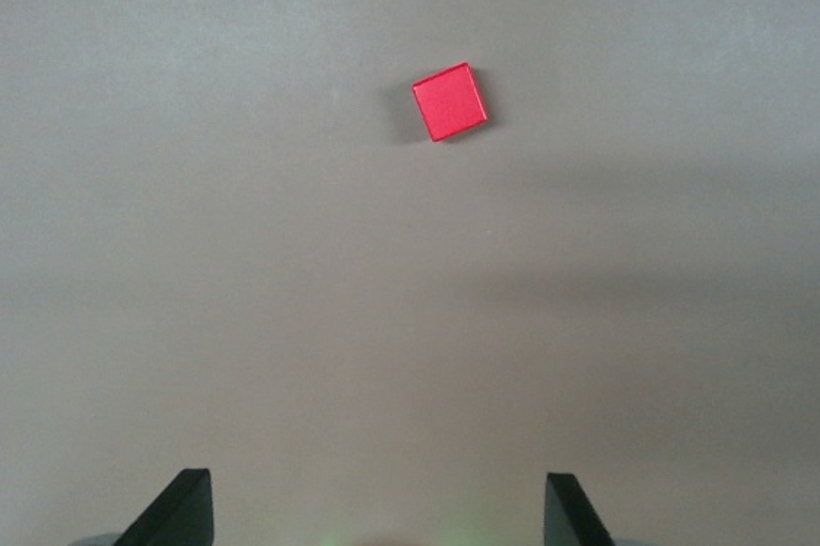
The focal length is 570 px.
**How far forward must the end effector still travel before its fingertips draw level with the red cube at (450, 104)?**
12.6 inches.

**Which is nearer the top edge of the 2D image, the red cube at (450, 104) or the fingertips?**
The red cube at (450, 104).

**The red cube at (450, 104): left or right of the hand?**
Right.

